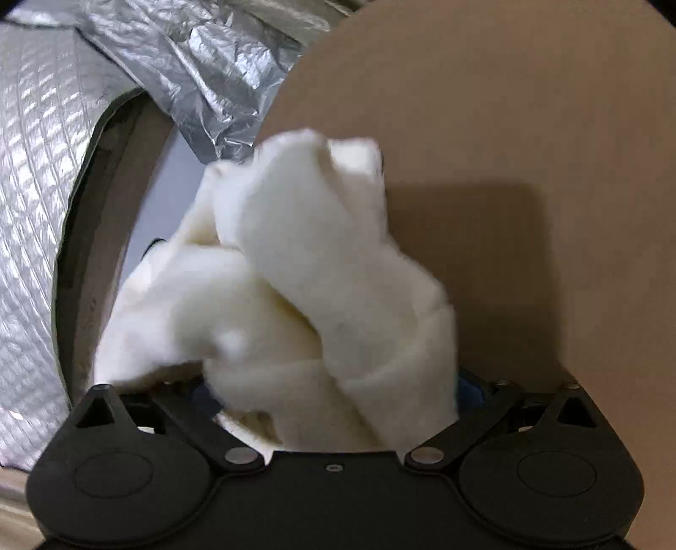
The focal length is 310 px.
Relative to the camera, the surface at (210, 36) is deeper than the garment at (296, 296) by 538 millimeters.
The estimated depth of the surface at (245, 30) from the camera is 671 millimeters.
Seen from the camera, the surface at (235, 375) lies at a depth of 89 millimeters.
